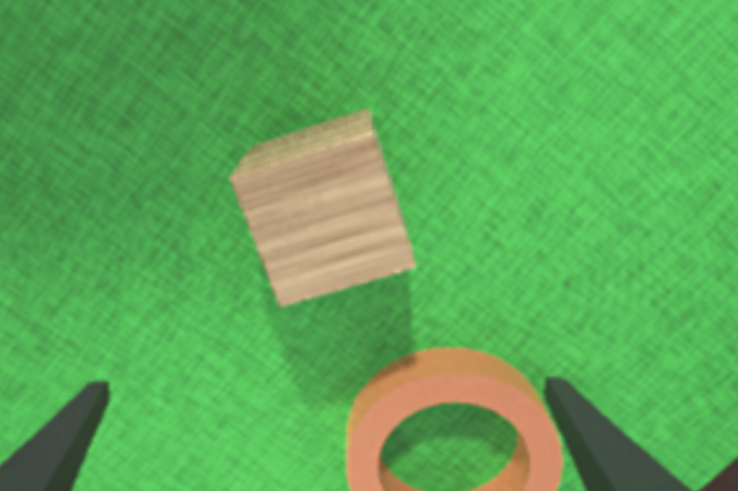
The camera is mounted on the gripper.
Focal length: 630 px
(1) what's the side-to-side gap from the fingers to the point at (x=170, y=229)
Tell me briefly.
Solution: Best guess: 7.6 cm left.
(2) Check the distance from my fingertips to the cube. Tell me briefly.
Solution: 12.3 cm from the fingertips.
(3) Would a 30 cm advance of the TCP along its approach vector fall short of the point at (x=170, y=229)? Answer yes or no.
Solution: No.
